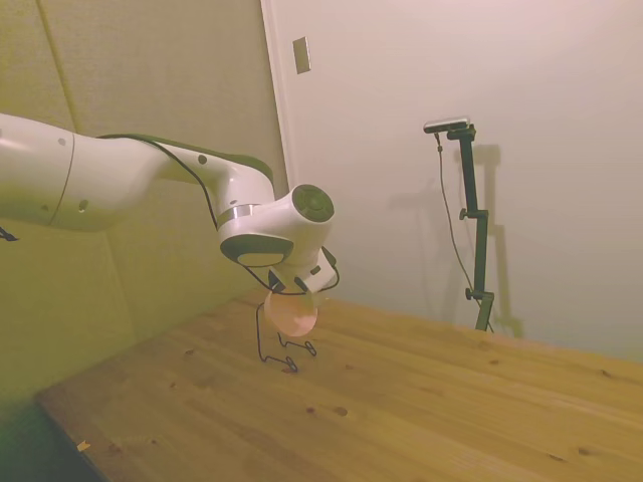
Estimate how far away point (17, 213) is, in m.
0.399
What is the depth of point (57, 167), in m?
0.396
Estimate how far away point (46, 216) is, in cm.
41.2
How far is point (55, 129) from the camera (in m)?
0.414
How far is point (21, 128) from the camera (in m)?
0.386
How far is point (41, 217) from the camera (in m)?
0.412
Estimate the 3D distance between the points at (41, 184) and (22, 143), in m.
0.041
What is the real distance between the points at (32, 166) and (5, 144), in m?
0.028
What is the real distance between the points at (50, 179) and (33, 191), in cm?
1.9
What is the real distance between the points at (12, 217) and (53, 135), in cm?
9.5
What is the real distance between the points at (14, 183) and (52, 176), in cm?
3.2
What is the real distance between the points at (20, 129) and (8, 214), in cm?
8.7
